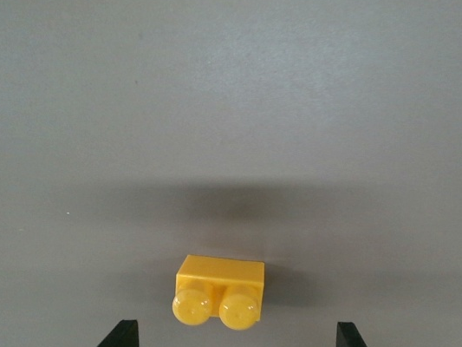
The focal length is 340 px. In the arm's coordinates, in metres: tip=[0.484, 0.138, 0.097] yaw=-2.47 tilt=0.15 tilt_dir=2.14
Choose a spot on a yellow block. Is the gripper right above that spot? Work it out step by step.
Yellow block: pixel (218, 292)
Where the gripper would land: (249, 248)
Gap right in the picture: about -0.020 m
Gap up in the picture: about -0.017 m
Picture right, in the arm's axes = (cos(yaw), sin(yaw)) = (cos(-2.47), sin(-2.47)) = (-0.783, -0.622)
Picture up, in the arm's axes = (-sin(yaw), cos(yaw)) = (0.622, -0.783)
Move = gap right * picture right + gap up * picture up = -0.020 * (-0.783, -0.622) + (-0.017) * (0.622, -0.783) = (0.005, 0.026) m
Target = tip + move = (0.484, 0.138) + (0.005, 0.026) = (0.489, 0.164) m
Length of the move = sqrt(0.005^2 + 0.026^2) = 0.026 m
Lined up (within 0.02 m)? 0.026 >= 0.02, so no
